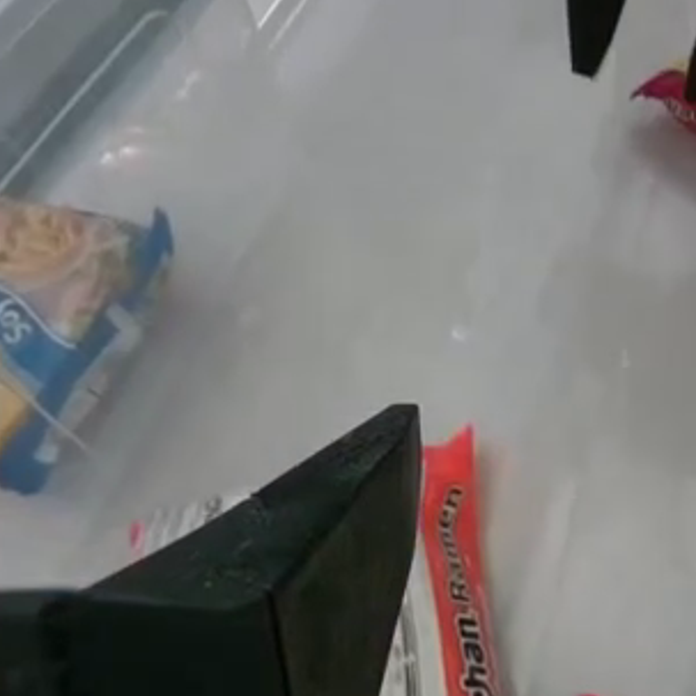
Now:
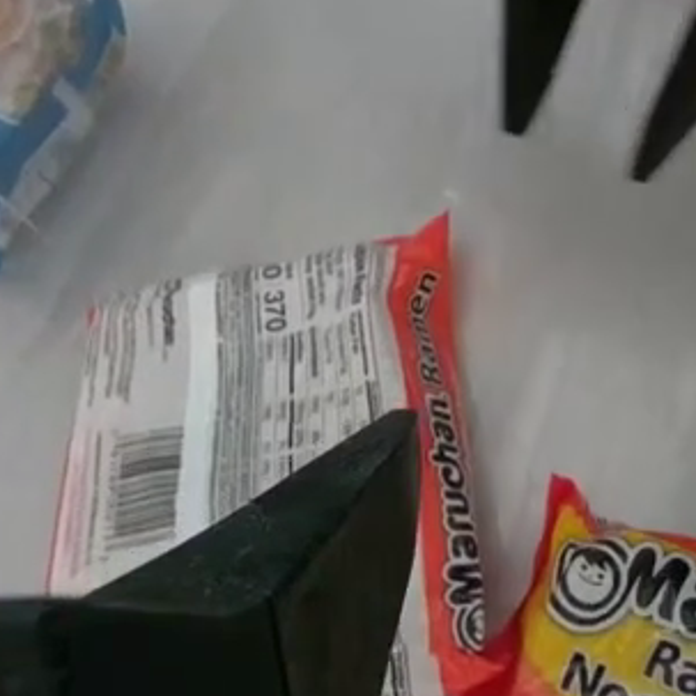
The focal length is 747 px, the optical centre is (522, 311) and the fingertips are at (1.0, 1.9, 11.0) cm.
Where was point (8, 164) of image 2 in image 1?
[60, 385]
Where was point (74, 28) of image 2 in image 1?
[129, 258]
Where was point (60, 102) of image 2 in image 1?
[112, 323]
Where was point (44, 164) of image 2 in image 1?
[94, 378]
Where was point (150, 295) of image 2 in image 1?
[192, 514]
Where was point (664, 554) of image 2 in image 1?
out of view
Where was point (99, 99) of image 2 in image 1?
[147, 317]
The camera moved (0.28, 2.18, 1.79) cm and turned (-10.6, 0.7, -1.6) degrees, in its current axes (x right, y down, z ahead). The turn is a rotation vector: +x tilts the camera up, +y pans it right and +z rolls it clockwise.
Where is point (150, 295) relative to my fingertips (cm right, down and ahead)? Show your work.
Match in image 1: (192, 514)
Lens distortion: small
With the camera's turn undone = (192, 514) rotated by (10.6, -0.7, 1.6) degrees = (188, 363)
Disparity in y = 363 - 295 = 68 px
Pixels from centre = 363 - 311 = 52 px
Depth = (focal length × move down - pixels from centre × move ahead) / disparity = (747 × 2.18 - 52 × 1.79) / 68 = (1628.46 - 93.08) / 68 = 1535.38 / 68 = 22.6 cm
Right of the camera = (x - centre x) × depth / focal length = (150 - 522) × 22.6 / 747 = -11.3 cm
Down from the camera = (y - centre y) × depth / focal length = (295 - 311) × 22.6 / 747 = -0.5 cm
Offset = (right, down, depth) - fingertips = (-11.3, -0.5, 22.6) - (1.0, 1.9, 11.0) = (-12.3, -2.4, 11.6) cm
Between the fingers? no
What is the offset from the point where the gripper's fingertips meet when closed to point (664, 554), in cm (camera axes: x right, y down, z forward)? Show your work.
Match in image 1: out of view, so can't triangulate
Depth ≈ 16.5 cm
Right of the camera = (x - centre x) × depth / focal length = (664 - 522) × 16.5 / 747 = 3.1 cm
Down from the camera = (y - centre y) × depth / focal length = (554 - 311) × 16.5 / 747 = 5.4 cm
Offset = (right, down, depth) - fingertips = (3.1, 5.4, 16.5) - (1.0, 1.9, 11.0) = (2.1, 3.5, 5.5) cm
Between the fingers? no
